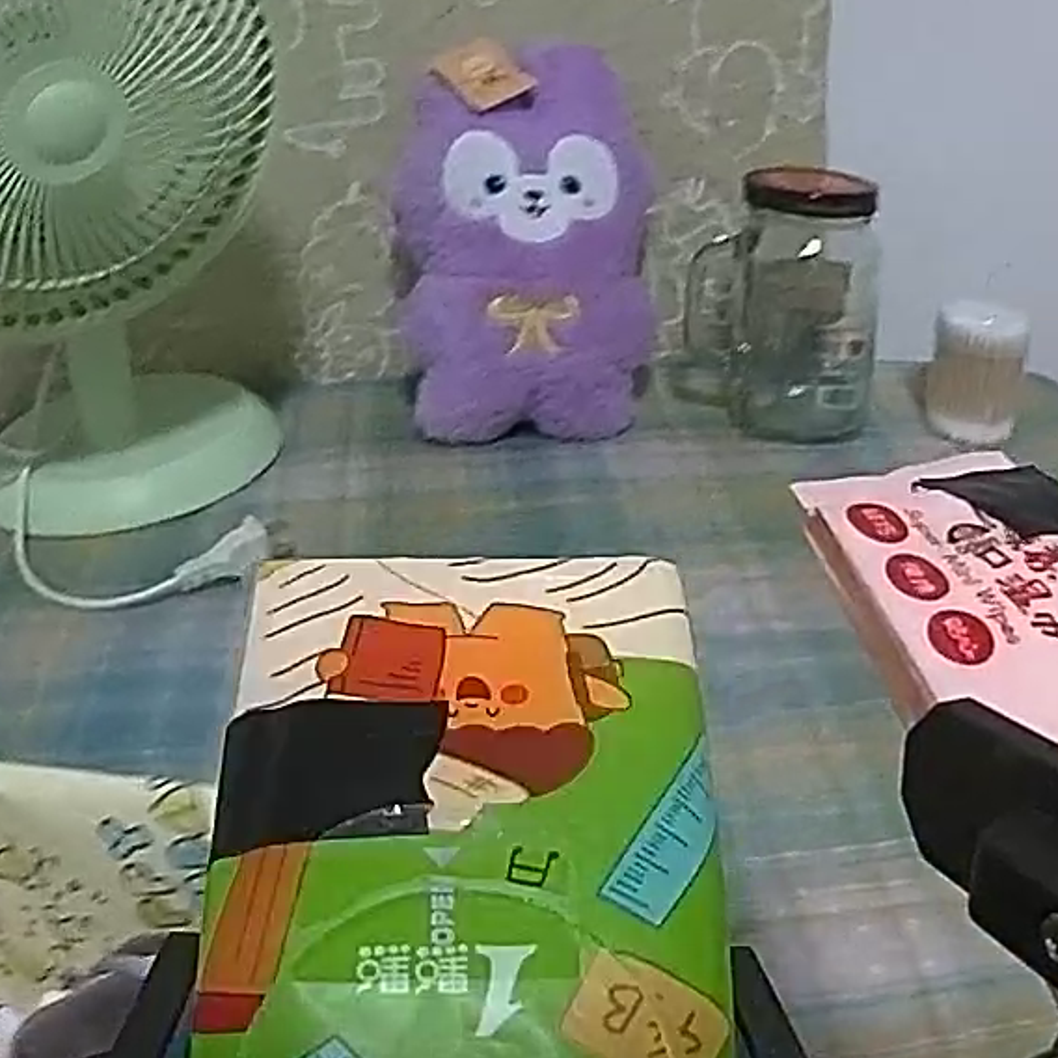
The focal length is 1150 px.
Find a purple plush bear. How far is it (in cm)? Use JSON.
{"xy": [526, 203], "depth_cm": 54.8}
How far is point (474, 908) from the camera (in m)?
0.104
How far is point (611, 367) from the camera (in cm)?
58.3
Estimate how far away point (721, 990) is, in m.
0.101
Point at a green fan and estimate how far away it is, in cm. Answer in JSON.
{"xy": [40, 84], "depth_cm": 38.9}
